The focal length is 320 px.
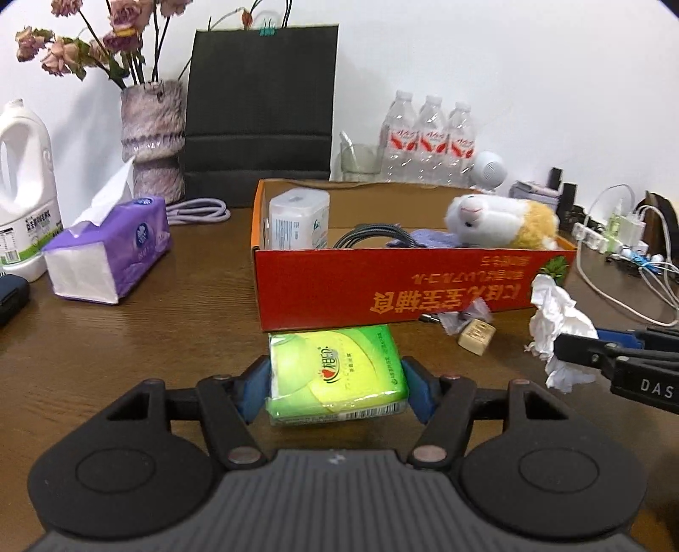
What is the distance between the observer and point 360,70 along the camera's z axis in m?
0.523

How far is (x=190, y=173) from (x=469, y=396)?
541 millimetres

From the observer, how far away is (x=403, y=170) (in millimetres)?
588

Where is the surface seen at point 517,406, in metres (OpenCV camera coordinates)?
(0.051, 0.035, 0.075)

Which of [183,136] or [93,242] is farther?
[183,136]

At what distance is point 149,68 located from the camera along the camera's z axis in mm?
395

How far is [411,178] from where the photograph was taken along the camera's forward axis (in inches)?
23.59

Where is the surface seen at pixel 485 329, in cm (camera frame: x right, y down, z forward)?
(12.3, 3.8, 24.3)

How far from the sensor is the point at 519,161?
0.631m

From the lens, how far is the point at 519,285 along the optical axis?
0.273 m

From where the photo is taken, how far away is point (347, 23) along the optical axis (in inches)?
18.39

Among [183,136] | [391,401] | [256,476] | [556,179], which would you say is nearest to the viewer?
[256,476]

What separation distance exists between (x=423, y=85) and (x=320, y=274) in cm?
54.7

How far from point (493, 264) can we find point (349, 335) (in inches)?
6.44

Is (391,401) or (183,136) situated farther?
(183,136)

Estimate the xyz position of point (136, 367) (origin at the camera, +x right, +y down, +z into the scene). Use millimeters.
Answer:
(-149, 61, 193)

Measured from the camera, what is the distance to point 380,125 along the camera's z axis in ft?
1.919

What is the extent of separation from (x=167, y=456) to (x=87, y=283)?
10.98 inches

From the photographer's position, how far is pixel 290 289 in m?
0.225

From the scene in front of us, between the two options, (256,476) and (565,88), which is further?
(565,88)

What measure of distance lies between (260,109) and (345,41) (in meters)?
0.238

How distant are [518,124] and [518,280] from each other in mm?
544

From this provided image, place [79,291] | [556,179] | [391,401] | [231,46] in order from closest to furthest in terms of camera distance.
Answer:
[391,401] < [79,291] < [231,46] < [556,179]
